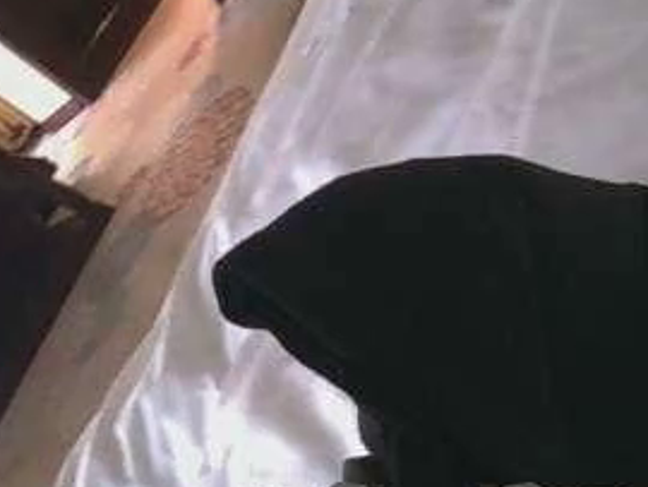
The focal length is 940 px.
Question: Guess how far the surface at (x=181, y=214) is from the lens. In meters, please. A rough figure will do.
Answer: 2.84 meters.

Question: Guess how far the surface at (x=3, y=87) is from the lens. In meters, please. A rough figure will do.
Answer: 4.95 meters.

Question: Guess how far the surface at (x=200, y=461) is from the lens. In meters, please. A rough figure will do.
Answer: 0.60 meters.

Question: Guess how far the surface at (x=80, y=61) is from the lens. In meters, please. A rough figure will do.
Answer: 4.83 meters.

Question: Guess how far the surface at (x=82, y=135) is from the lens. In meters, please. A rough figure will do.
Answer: 4.55 meters.

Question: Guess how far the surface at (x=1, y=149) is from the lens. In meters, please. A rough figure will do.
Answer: 3.45 meters.

